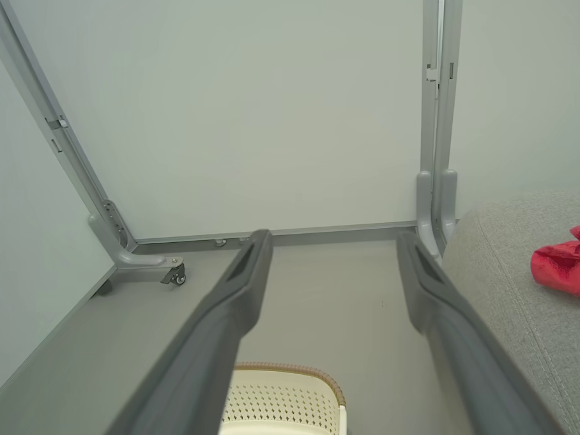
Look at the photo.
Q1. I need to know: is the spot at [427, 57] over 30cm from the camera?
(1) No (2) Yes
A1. 2

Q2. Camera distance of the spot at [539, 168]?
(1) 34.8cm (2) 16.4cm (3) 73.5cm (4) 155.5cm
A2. 3

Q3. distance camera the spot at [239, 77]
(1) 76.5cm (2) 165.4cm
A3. 1

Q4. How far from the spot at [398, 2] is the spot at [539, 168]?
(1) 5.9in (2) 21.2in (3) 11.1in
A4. 2

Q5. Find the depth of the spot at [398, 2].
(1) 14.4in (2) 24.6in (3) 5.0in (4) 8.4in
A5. 2

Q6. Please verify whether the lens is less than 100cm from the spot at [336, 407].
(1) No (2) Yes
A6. 2

